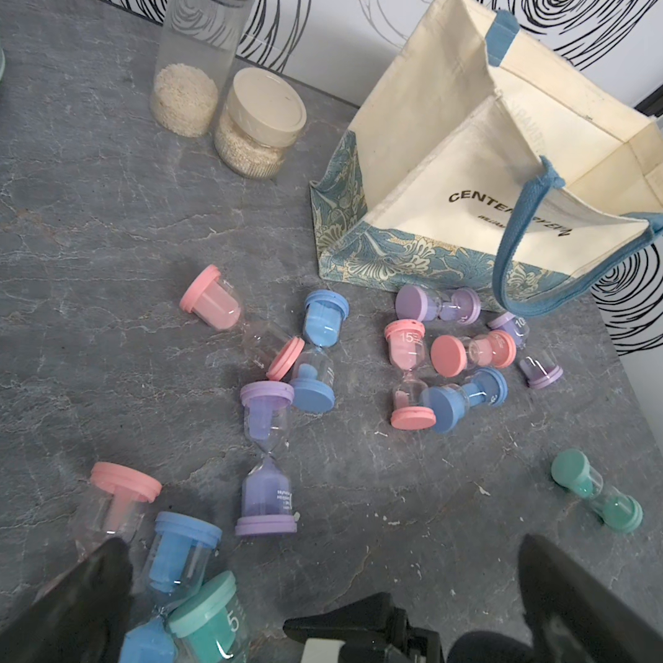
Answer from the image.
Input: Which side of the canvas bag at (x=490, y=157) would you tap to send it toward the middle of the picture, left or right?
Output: right
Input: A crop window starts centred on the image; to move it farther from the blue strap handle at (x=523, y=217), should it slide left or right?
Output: left
